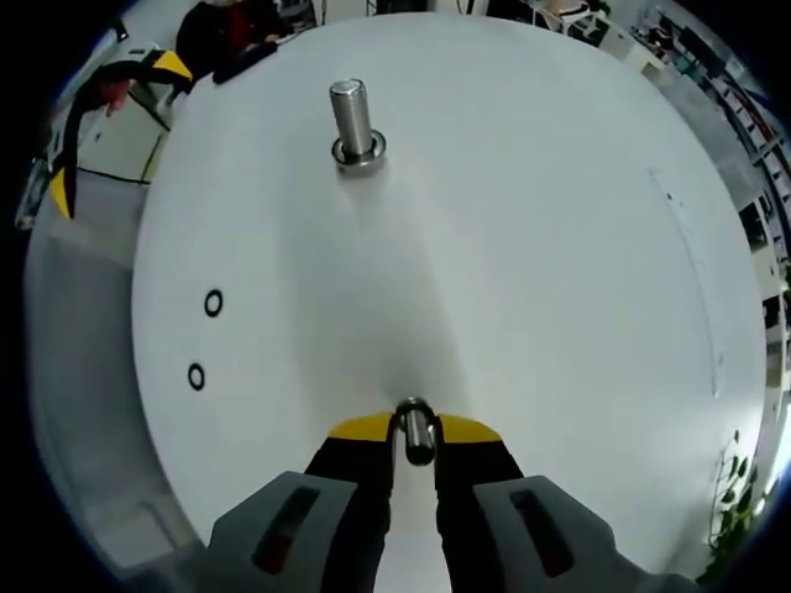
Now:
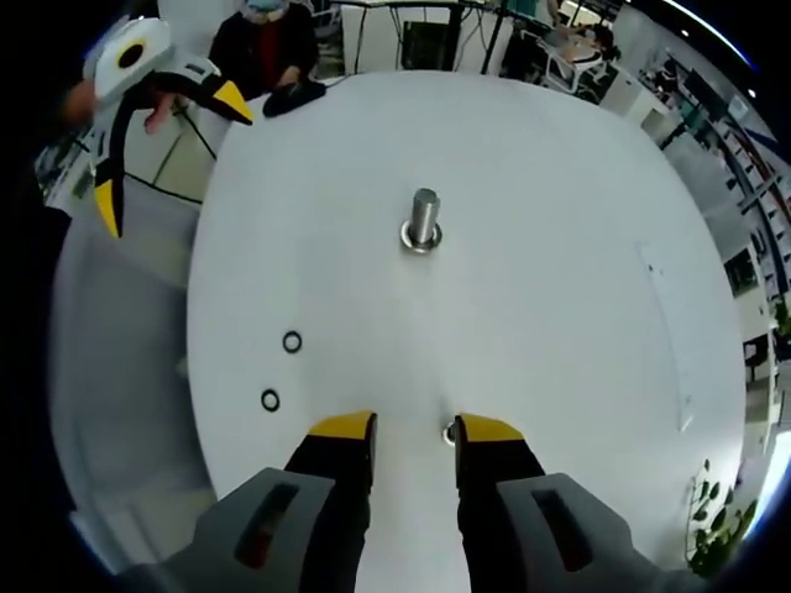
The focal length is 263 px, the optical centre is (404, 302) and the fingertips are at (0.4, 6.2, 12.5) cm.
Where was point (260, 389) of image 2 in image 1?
[187, 365]
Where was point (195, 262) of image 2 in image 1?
[142, 238]
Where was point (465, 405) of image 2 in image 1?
[440, 366]
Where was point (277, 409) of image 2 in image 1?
[203, 386]
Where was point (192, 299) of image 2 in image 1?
[137, 276]
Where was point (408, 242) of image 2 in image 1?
[344, 161]
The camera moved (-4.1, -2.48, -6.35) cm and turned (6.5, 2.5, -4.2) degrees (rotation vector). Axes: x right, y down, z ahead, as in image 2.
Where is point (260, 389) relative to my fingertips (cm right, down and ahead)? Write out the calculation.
In image 1: (187, 365)
Lens distortion: too large to triangulate
Depth ≈ 18.5 cm
Right of the camera ≈ -11.9 cm
Down from the camera ≈ 7.2 cm
From the fingertips = (right, down, depth) − fingertips = (-11.9, 7.2, 18.5) − (0.4, 6.2, 12.5) = (-12.3, 1.0, 6.0) cm
Between the fingers? no
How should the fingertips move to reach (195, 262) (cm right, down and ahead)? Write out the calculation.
In image 1: (142, 238)
Lens distortion: too large to triangulate
Depth ≈ 21.7 cm
Right of the camera ≈ -22.7 cm
Down from the camera ≈ -4.3 cm
From the fingertips = (right, down, depth) − fingertips = (-22.7, -4.3, 21.7) − (0.4, 6.2, 12.5) = (-23.1, -10.5, 9.2) cm
Between the fingers? no
